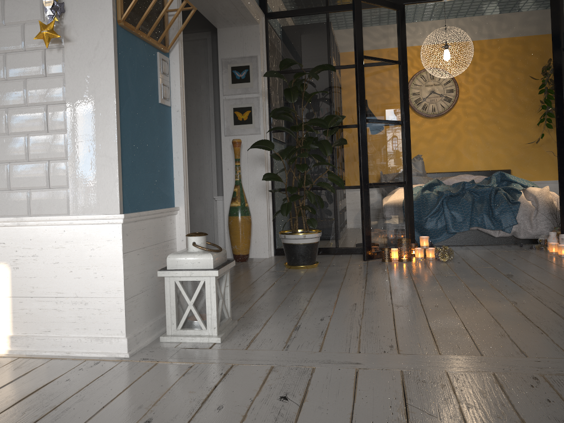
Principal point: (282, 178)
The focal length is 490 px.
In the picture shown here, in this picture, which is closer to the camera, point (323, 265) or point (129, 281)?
point (129, 281)

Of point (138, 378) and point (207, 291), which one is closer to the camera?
point (138, 378)

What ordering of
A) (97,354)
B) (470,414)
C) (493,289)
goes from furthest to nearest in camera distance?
(493,289) → (97,354) → (470,414)

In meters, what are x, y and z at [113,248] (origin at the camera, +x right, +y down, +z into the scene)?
(-0.71, 0.29, 2.05)

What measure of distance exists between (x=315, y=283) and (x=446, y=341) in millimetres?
1360

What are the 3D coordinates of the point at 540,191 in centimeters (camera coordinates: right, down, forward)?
(257, 13, 485)

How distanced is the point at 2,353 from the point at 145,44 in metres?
1.52

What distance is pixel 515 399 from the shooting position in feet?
4.93

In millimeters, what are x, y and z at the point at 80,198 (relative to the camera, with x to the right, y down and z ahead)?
(-852, 84, 2058)

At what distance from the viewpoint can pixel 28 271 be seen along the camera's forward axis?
213 cm

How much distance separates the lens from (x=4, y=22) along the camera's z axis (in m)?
2.14

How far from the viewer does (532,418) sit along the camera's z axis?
1.38 metres

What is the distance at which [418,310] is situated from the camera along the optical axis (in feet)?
8.41

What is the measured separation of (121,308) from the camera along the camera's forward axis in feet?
6.71

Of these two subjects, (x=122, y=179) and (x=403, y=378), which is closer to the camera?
(x=403, y=378)

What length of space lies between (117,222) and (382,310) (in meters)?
1.44

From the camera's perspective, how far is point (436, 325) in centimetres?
230

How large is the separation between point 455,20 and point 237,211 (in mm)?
4672

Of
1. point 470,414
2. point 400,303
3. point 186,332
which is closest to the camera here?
point 470,414

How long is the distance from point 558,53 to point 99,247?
412 cm

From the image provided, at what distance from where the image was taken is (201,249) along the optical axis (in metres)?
2.29

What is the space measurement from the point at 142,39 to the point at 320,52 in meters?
2.66

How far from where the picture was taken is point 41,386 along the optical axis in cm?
175
